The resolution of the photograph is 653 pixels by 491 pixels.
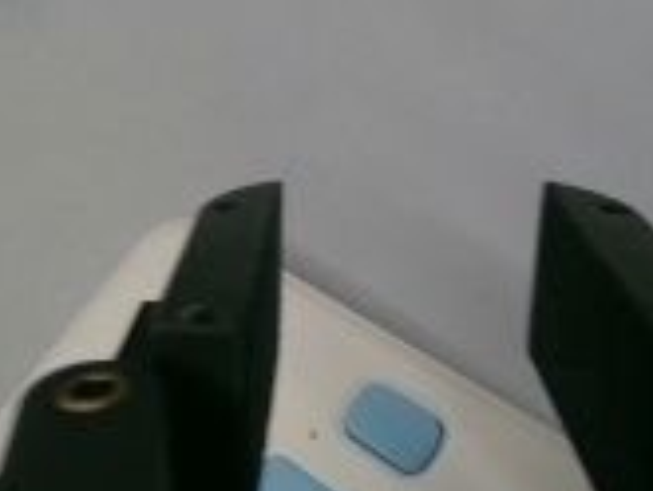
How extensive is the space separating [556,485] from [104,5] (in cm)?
21.0

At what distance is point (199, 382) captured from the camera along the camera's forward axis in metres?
0.074

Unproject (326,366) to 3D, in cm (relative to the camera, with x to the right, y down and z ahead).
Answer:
(0.0, 2.4, 17.3)

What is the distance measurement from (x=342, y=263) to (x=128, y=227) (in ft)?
0.206

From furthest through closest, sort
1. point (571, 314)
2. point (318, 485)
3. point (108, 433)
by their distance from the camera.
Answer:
point (318, 485)
point (571, 314)
point (108, 433)

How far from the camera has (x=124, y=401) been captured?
7.0 cm

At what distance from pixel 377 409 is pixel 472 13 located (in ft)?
0.412

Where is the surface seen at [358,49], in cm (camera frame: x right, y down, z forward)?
(0.9, -5.6, 24.5)

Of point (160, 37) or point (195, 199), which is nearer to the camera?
point (195, 199)

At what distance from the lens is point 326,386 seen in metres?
0.171

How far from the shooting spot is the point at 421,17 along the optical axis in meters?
0.244

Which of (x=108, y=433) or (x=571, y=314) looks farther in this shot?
(x=571, y=314)

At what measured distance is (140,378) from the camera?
0.072m

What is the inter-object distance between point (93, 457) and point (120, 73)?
21.9 cm

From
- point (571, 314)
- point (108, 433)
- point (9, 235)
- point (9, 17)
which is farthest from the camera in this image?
point (9, 17)

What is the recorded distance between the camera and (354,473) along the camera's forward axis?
16.1 centimetres

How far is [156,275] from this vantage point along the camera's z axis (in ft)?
0.633

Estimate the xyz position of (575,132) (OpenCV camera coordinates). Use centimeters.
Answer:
(6.2, -2.8, 21.4)

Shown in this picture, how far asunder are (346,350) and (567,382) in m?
0.082

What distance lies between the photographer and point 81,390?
0.072 metres

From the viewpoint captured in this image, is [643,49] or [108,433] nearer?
[108,433]

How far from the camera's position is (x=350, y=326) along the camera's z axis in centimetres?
17.6

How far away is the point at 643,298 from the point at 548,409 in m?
0.113
